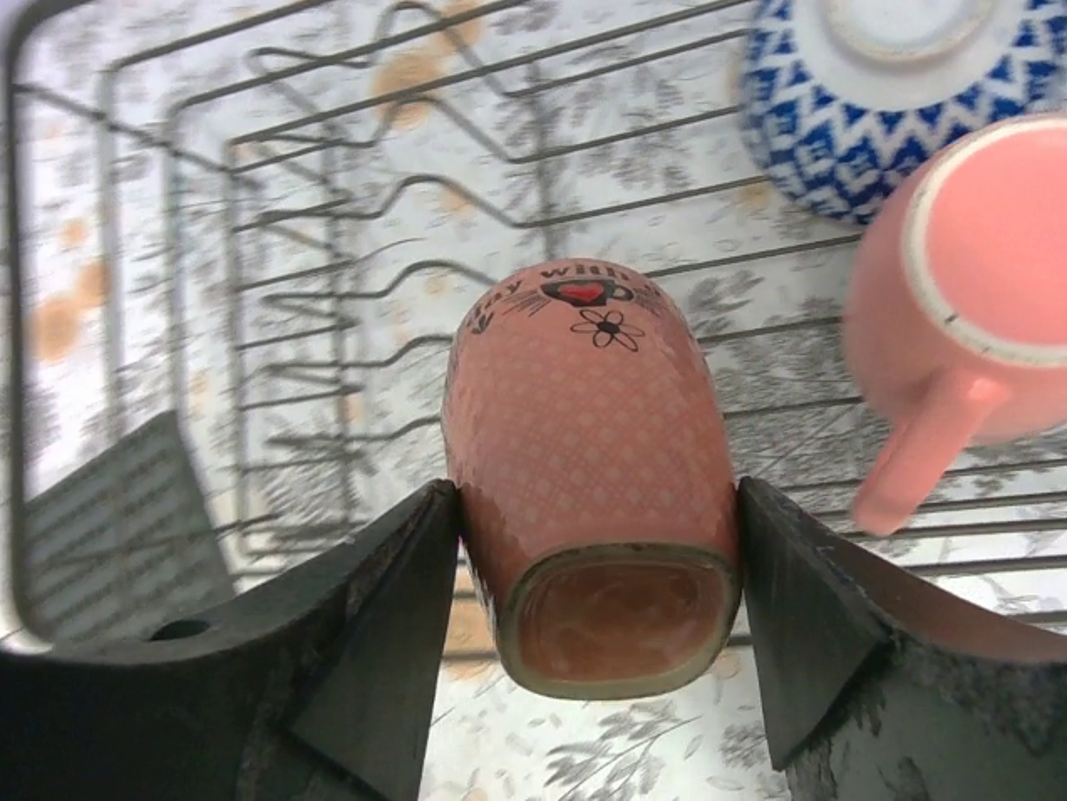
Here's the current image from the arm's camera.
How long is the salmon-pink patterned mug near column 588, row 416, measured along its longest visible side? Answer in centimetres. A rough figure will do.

roughly 9 cm

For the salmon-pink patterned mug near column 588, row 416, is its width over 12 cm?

no

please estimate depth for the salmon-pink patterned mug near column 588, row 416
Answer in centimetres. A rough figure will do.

roughly 13 cm

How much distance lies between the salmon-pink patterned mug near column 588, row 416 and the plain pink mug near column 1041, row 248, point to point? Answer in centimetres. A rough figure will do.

roughly 11 cm

